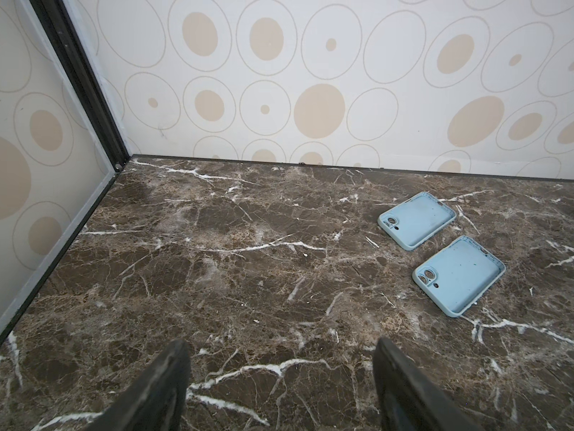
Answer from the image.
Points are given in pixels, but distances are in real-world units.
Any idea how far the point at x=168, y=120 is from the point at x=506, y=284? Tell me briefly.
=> approx 25.9 inches
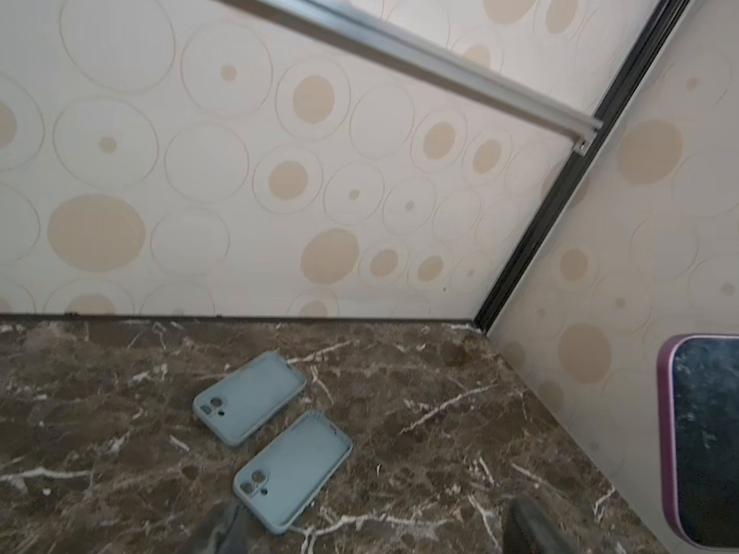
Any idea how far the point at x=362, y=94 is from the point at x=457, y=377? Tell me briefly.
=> approx 18.2 inches
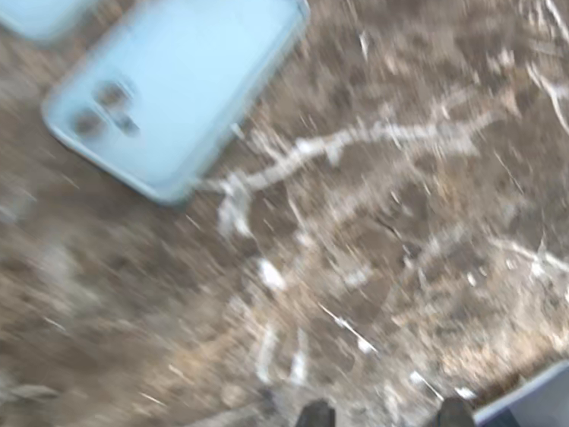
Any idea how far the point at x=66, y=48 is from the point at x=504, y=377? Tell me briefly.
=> approx 11.4 inches
